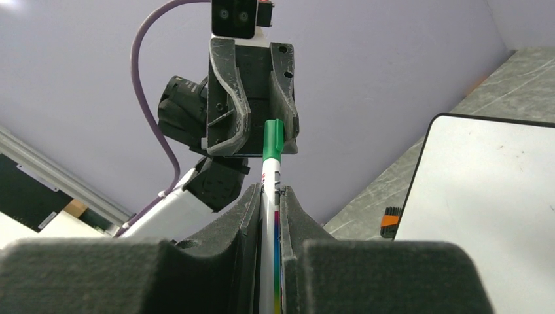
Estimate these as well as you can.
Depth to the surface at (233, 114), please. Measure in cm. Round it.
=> 23 centimetres.
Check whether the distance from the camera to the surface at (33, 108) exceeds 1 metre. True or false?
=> False.
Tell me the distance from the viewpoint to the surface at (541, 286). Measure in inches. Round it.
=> 12 inches.
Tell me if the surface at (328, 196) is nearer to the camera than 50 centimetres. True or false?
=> False.
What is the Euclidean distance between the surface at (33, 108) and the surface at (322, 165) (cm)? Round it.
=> 68 centimetres.
